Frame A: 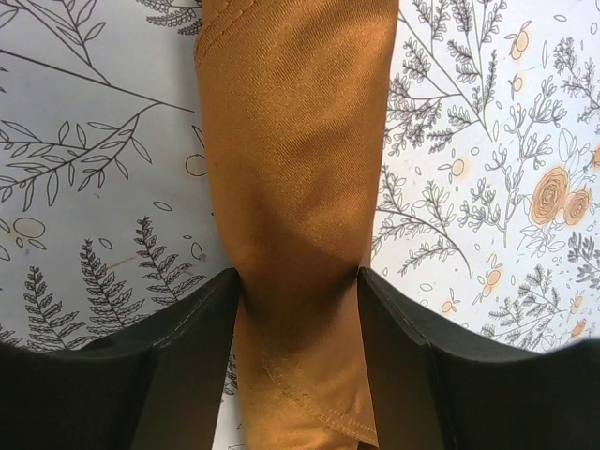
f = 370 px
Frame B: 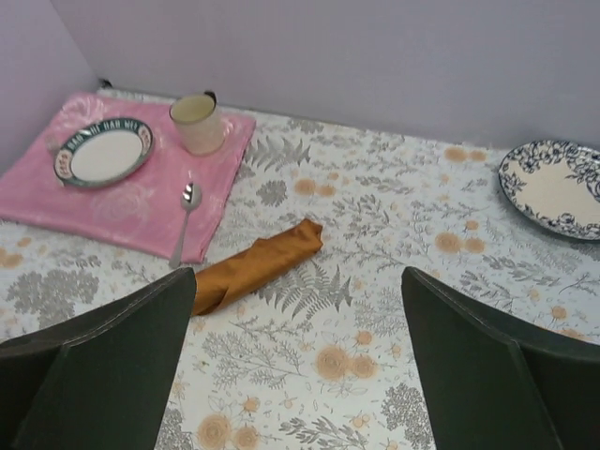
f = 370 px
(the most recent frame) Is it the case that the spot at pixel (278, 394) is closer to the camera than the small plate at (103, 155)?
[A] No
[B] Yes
B
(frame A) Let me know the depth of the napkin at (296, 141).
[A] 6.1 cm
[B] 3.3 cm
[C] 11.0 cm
C
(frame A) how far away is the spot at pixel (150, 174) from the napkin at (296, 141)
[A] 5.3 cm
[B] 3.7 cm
A
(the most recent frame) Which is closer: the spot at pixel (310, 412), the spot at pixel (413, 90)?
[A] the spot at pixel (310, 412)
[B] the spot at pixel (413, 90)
A
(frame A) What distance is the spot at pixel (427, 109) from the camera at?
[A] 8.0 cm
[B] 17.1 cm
B
